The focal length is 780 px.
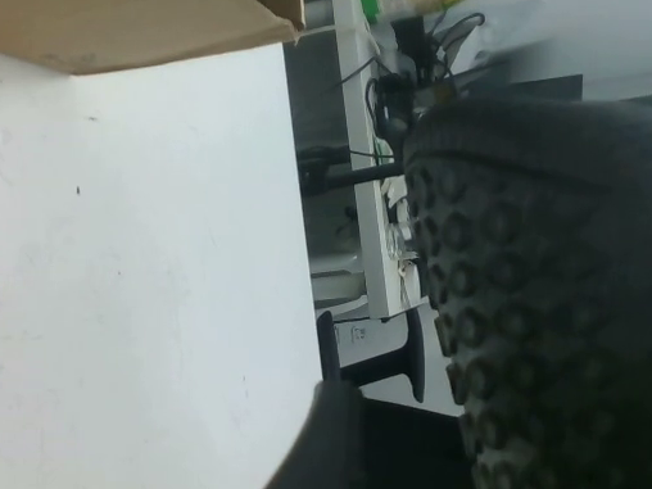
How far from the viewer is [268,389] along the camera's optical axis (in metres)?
0.633

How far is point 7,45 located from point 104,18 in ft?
0.183

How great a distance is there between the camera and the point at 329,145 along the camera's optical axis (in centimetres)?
146.4

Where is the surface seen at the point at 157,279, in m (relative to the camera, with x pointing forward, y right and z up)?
(0.472, -0.103, -0.021)

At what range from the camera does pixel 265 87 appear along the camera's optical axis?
731mm

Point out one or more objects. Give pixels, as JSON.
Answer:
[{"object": "studded sole", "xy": [567, 343]}]

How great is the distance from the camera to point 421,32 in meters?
1.558

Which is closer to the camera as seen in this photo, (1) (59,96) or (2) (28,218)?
(2) (28,218)

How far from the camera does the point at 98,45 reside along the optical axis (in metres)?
0.354

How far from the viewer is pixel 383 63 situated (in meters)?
1.464

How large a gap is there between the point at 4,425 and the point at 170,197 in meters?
0.213

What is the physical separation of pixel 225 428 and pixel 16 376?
225 mm

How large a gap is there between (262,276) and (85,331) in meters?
0.274

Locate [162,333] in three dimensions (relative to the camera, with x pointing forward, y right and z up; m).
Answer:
(0.468, -0.099, -0.054)

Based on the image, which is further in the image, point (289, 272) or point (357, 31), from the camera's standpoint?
point (357, 31)

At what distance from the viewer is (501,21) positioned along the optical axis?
170.3 centimetres

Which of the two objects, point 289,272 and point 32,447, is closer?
point 32,447

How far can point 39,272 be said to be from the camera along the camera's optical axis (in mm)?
361
